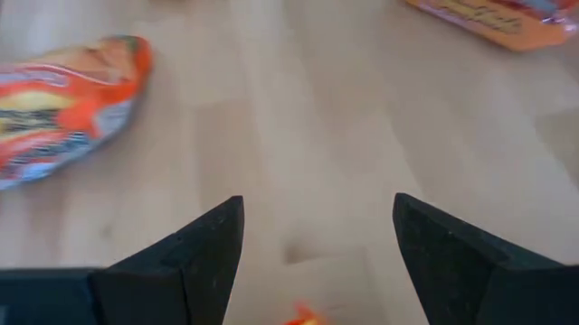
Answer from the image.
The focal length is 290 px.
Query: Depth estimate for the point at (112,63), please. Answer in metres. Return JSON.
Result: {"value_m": 0.209}
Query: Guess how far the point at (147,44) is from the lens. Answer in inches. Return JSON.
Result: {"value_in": 9.4}
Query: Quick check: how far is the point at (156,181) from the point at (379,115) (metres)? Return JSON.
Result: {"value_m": 0.161}
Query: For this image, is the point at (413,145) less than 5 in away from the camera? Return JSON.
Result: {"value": false}
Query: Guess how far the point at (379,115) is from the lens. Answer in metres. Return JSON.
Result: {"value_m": 0.208}
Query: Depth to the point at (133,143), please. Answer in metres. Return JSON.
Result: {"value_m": 0.214}
